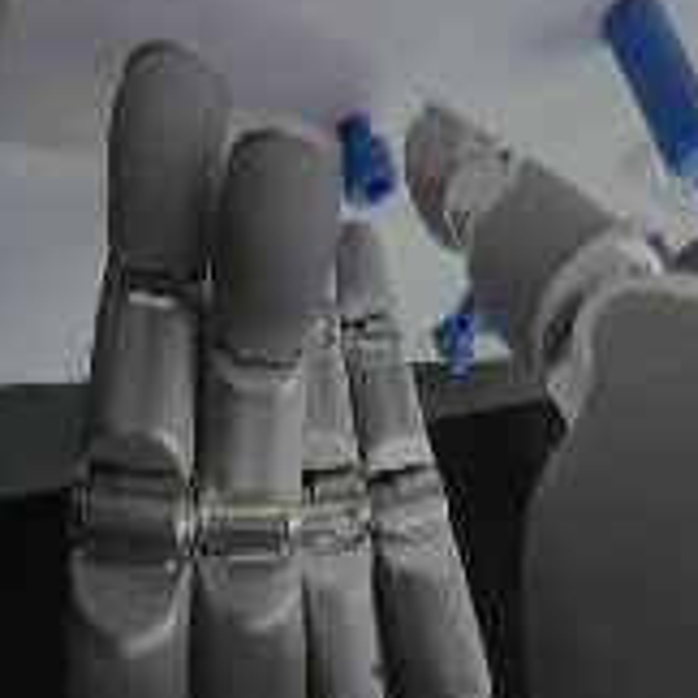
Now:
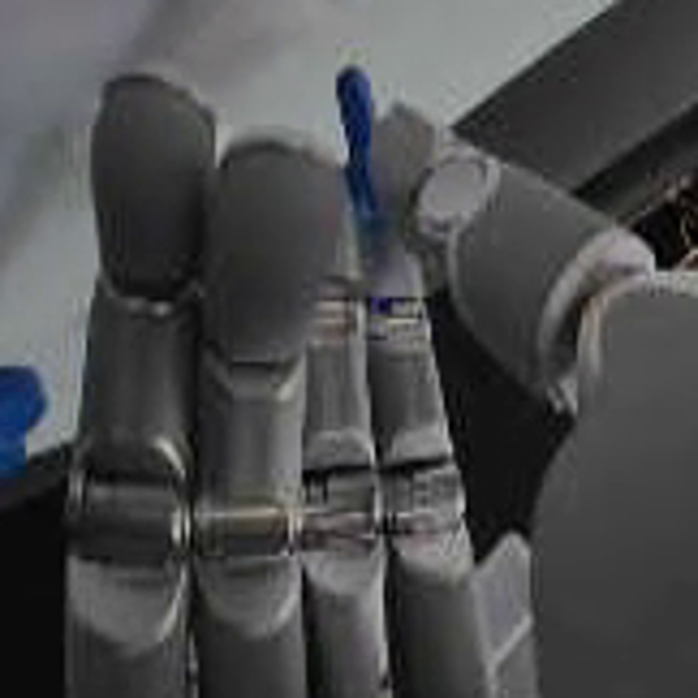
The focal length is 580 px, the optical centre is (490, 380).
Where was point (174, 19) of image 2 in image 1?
out of view
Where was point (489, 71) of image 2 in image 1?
out of view
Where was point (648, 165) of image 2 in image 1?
out of view
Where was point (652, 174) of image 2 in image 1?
out of view
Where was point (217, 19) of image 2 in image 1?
out of view
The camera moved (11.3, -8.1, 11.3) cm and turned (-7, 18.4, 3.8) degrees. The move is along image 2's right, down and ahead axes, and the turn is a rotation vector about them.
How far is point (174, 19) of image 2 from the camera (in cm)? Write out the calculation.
Match in image 1: out of view, so can't triangulate
Depth ≈ 9.8 cm
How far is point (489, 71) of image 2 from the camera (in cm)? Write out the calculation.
Match in image 1: out of view, so can't triangulate
Depth ≈ 21.9 cm
